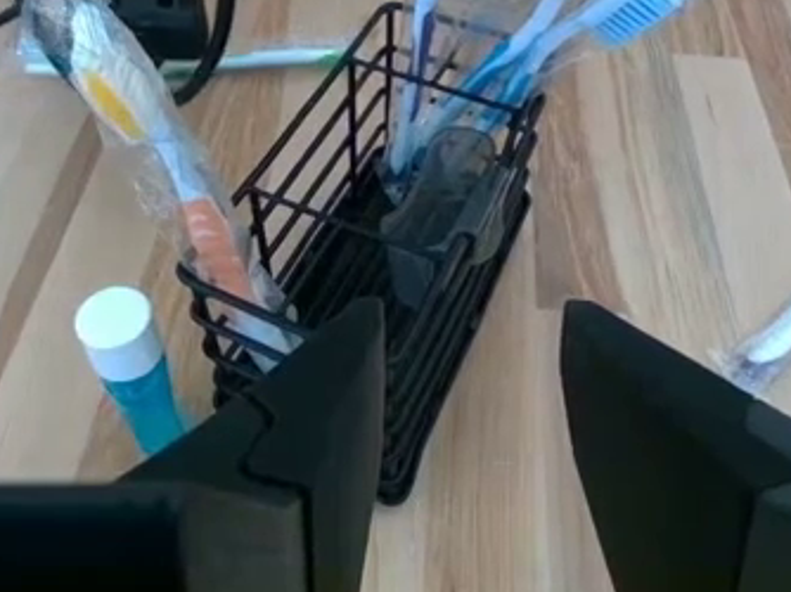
Edge to edge, the white cap spans 1.9 cm.
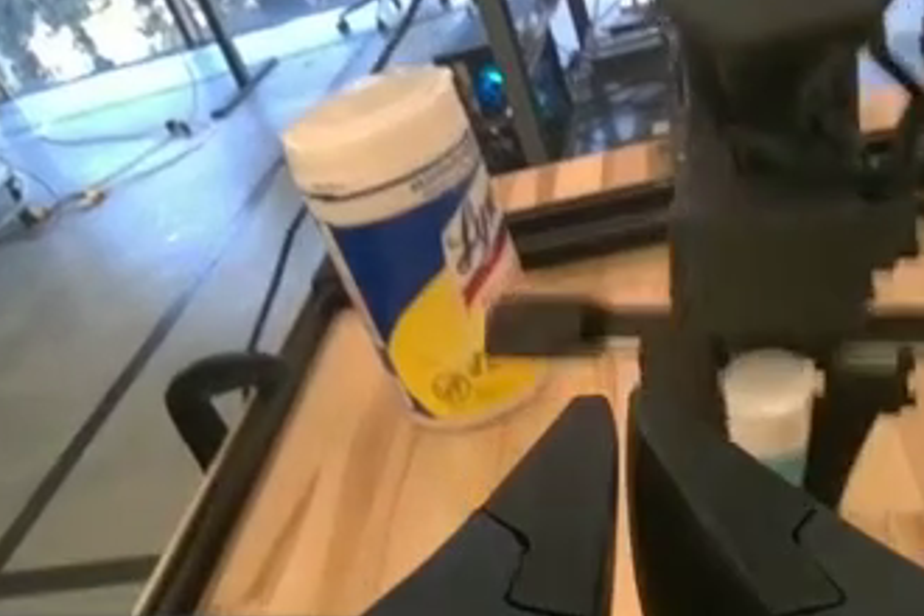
Edge to edge, the white lid at pixel (387, 124) spans 10.2 cm.
